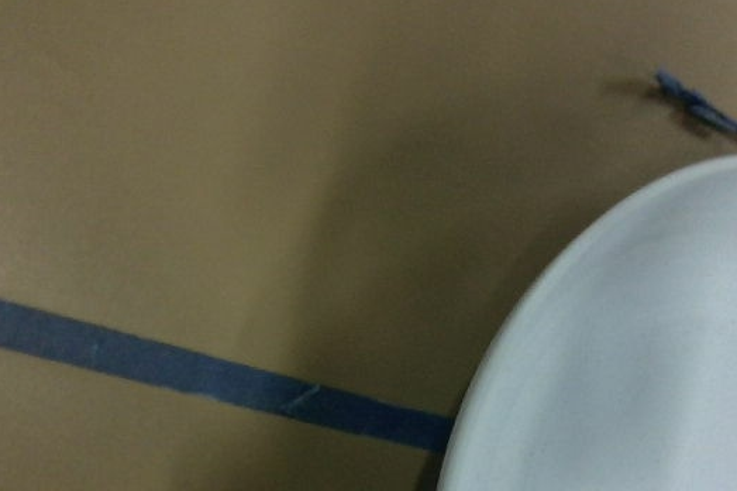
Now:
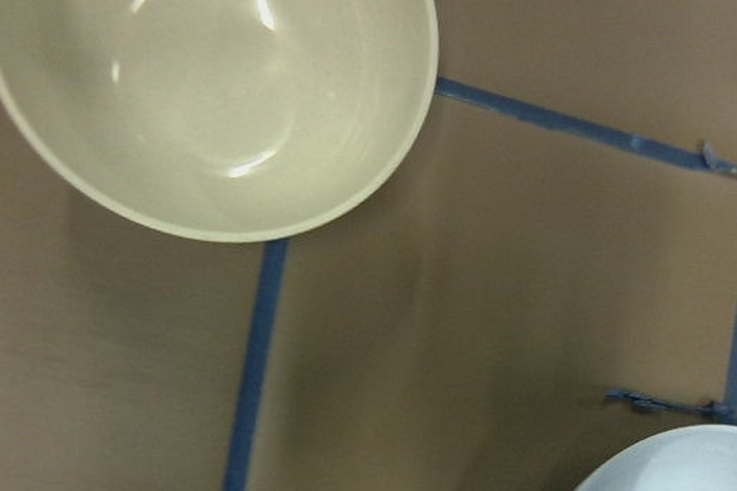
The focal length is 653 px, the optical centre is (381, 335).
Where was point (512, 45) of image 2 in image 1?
out of view
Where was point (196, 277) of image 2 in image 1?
out of view
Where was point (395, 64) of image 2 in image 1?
out of view
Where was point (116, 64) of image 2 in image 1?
out of view
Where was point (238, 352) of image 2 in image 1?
out of view
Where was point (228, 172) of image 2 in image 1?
out of view
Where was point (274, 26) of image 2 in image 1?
out of view
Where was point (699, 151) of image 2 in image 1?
out of view
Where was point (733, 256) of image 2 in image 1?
out of view
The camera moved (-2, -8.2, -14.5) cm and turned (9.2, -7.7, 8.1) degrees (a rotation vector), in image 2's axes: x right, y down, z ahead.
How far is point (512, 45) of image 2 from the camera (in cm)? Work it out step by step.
Same point in image 1: out of view, so can't triangulate
Estimated depth ≈ 32.0 cm
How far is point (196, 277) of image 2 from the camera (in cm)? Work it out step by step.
Same point in image 1: out of view, so can't triangulate
Estimated depth ≈ 28.5 cm
